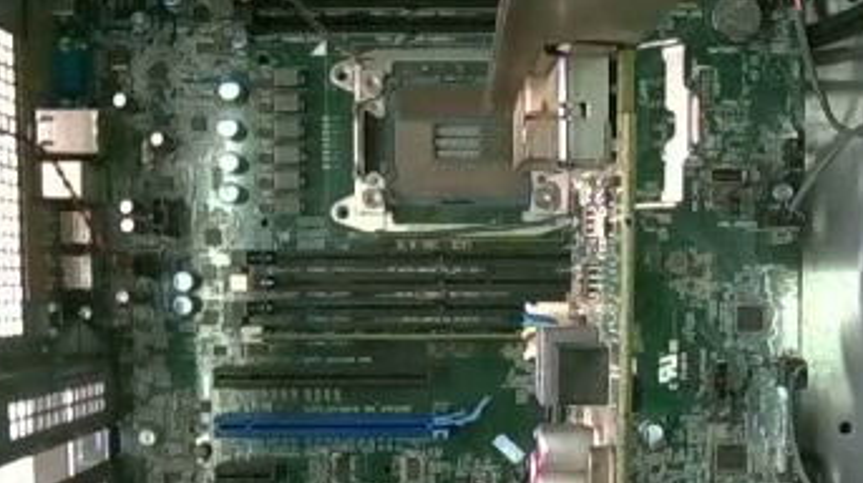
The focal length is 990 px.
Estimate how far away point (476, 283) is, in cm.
40.7
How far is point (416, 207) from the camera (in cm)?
40.6
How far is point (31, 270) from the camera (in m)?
0.374
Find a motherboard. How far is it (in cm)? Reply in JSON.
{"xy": [376, 313], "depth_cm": 40.8}
